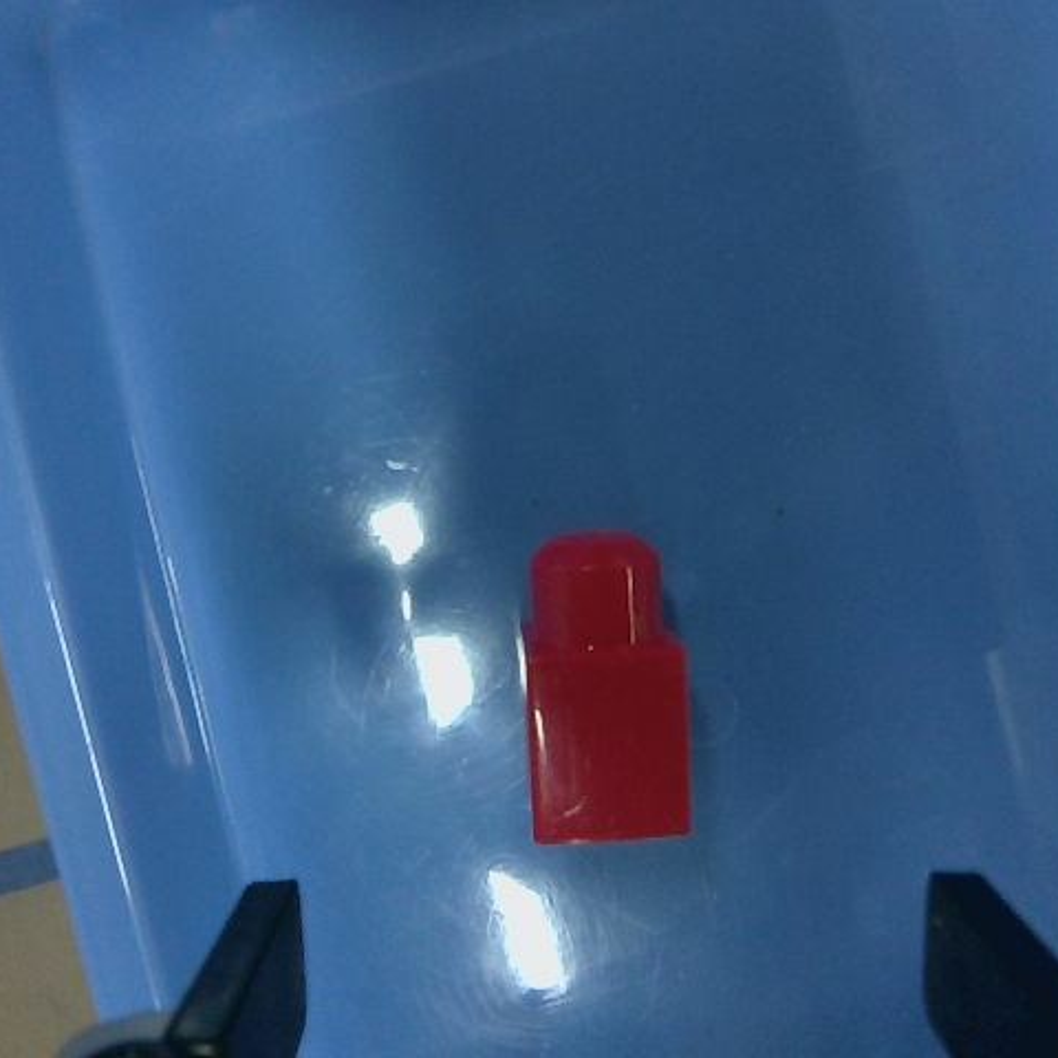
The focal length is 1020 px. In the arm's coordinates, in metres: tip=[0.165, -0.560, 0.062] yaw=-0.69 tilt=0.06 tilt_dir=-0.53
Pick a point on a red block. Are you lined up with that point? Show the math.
Red block: at (609, 715)
Where the gripper would land: (583, 813)
Gap right in the picture ≈ 0.005 m
Gap up in the picture ≈ 0.019 m
Picture right, in the arm's axes = (cos(yaw), sin(yaw)) = (cos(-0.69), sin(-0.69)) = (0.771, -0.637)
Picture up, in the arm's axes = (-sin(yaw), cos(yaw)) = (0.637, 0.771)
Move = gap right × picture right + gap up × picture up = 0.005 × (0.771, -0.637) + 0.019 × (0.637, 0.771) = (0.016, 0.011) m
Target = tip + move = (0.165, -0.560) + (0.016, 0.011) = (0.181, -0.549) m
Length of the move = √(0.016² + 0.011²) = 0.019 m
Lined up (within 0.02 m)? 0.019 < 0.02, so yes
